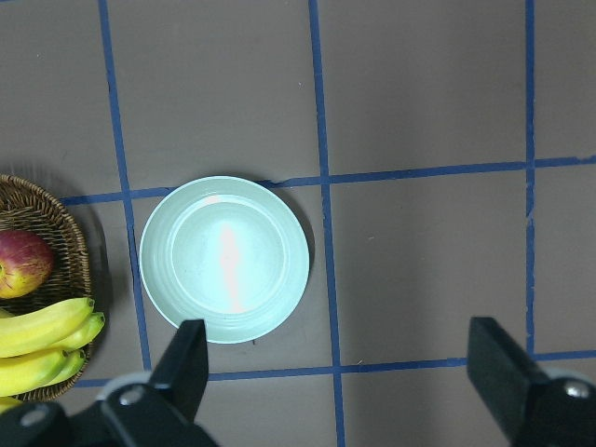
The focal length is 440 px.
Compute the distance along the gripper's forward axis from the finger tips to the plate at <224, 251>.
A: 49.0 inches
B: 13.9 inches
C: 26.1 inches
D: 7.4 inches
B: 13.9 inches
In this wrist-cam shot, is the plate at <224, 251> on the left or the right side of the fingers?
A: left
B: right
A: left
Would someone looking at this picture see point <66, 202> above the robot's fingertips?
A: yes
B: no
A: yes
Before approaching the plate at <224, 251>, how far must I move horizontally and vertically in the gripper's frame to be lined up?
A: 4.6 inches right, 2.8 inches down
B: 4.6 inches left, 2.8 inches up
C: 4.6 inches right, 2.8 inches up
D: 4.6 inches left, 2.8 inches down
D: 4.6 inches left, 2.8 inches down
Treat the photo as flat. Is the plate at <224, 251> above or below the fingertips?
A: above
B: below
A: above
